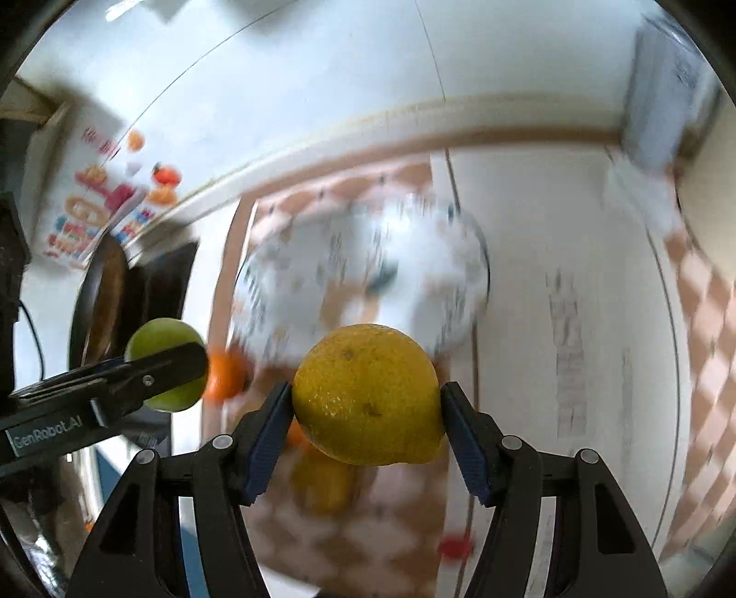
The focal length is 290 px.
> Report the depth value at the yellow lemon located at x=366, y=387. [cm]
9.5cm.
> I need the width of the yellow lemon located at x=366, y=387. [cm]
5.6cm.
